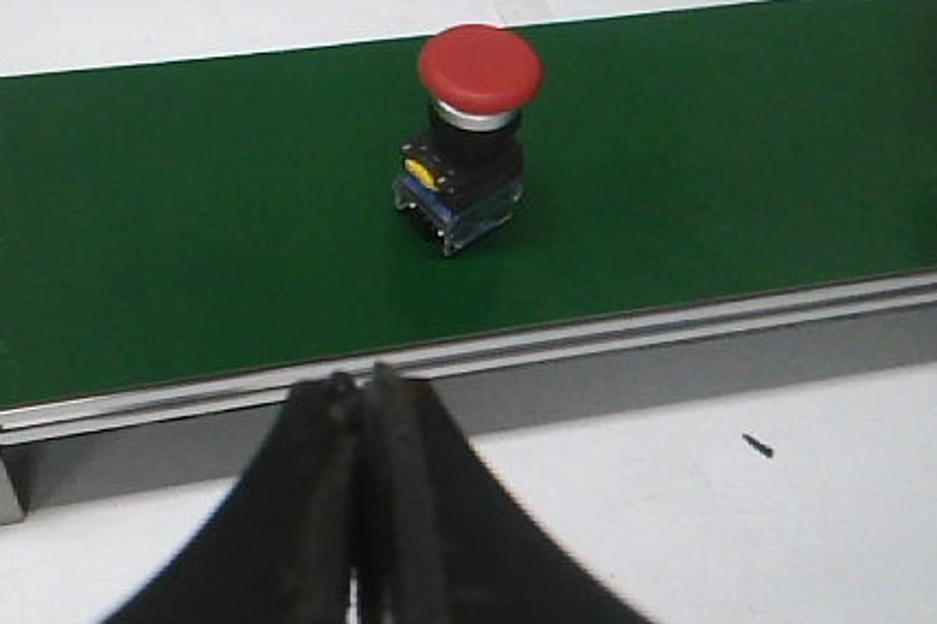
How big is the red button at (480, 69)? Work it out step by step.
Real size ≈ 3.8 cm
Edge pixels: (420, 54), (539, 84)
Size in the image = √((539 − 420)² + (84 − 54)²) = 123 px
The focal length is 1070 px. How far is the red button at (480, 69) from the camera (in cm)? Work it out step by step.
Depth = focal length × real size / size in the image = 1070 × 3.8 / 123 = 33.1 cm
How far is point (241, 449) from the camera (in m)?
0.400
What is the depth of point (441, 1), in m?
0.574
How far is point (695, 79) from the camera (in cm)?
44.2
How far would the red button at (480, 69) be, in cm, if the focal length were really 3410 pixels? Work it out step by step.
Depth = focal length × real size / size in the image = 3410 × 3.8 / 123 = 105.3 cm
